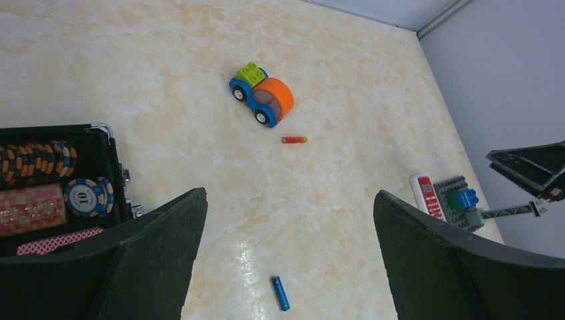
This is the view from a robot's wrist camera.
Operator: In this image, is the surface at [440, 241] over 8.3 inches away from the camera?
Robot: No
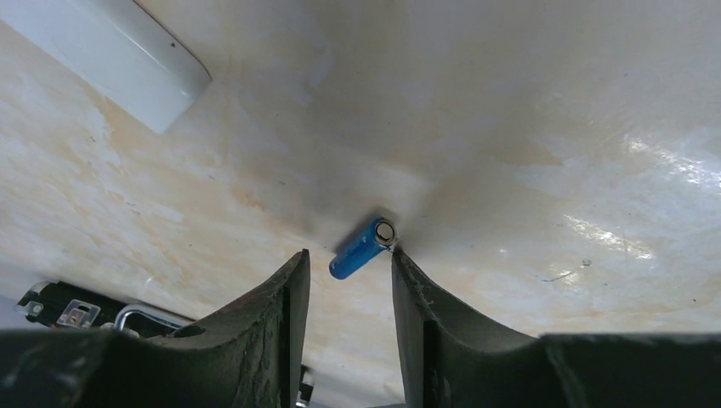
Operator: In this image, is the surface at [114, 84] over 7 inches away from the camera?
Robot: No
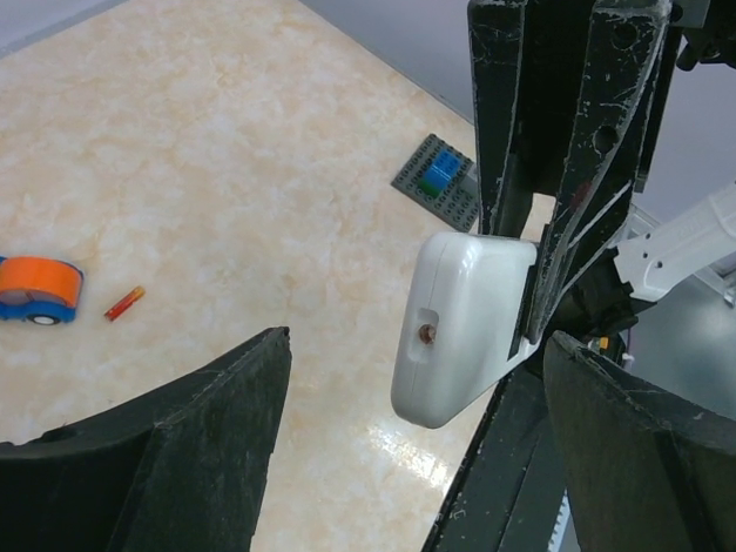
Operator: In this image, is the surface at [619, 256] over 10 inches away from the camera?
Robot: Yes
